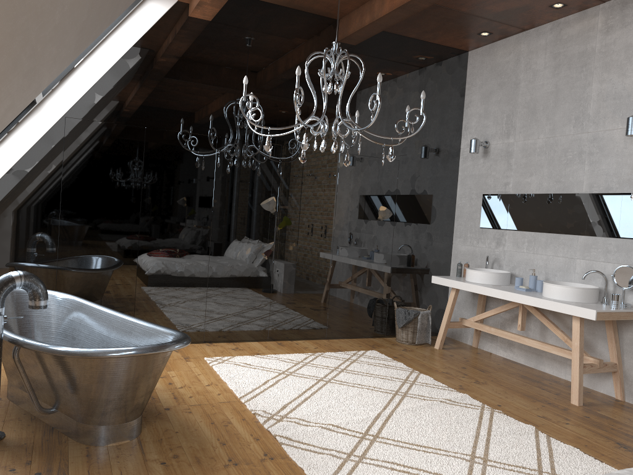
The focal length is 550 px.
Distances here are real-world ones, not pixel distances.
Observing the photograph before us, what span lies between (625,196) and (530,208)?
1012 mm

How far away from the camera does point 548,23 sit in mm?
5365

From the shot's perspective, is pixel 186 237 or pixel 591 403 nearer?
pixel 591 403

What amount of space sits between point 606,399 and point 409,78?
374 centimetres

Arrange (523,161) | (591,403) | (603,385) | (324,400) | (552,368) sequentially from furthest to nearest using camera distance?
(523,161) > (552,368) > (603,385) > (591,403) > (324,400)

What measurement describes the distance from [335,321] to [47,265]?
286 cm

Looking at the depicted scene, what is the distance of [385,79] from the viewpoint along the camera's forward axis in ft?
19.6

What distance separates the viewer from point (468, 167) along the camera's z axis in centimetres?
632

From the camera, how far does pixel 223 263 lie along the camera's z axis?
535 cm

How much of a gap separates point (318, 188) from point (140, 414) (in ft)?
10.5

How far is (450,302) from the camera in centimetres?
574

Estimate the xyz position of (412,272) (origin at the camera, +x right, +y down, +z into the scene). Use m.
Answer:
(1.10, 0.40, 6.29)

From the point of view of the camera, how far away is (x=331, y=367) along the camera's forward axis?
4.79 meters

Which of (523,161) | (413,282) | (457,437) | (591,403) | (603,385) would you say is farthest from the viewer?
(413,282)

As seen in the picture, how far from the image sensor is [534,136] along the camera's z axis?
5450 millimetres

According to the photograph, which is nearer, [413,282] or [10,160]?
[10,160]

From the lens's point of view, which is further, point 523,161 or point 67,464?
point 523,161

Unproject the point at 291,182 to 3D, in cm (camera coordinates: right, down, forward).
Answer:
(-26, -56, 560)

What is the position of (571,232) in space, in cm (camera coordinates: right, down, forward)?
(232, -4, 499)

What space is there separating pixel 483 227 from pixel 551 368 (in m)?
1.66

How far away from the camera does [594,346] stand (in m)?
4.72

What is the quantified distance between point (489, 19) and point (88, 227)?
427 centimetres

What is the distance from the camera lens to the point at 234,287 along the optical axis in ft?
17.8
